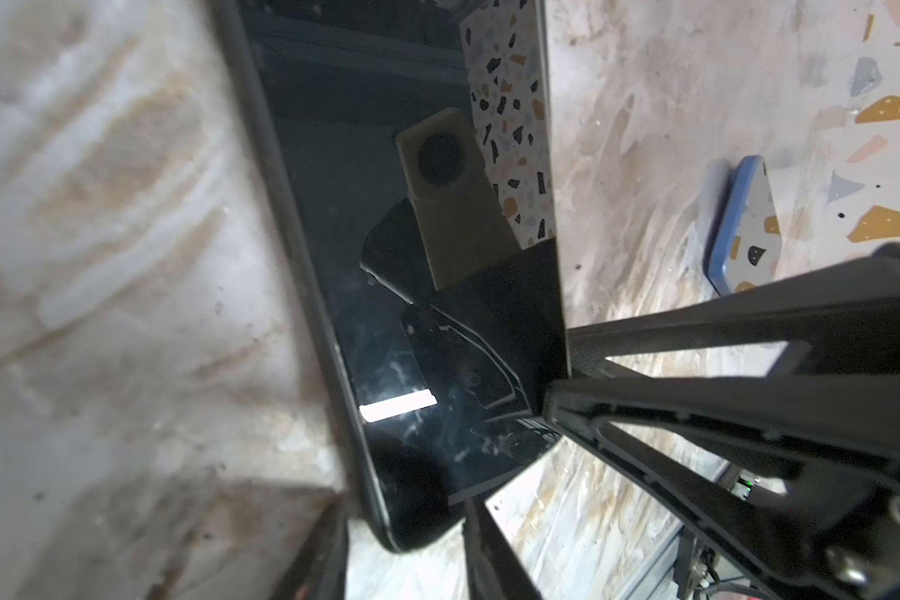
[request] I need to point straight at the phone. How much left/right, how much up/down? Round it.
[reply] left: 0.00 meters and up: 0.10 meters
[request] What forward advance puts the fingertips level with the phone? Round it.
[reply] approximately 0.03 meters
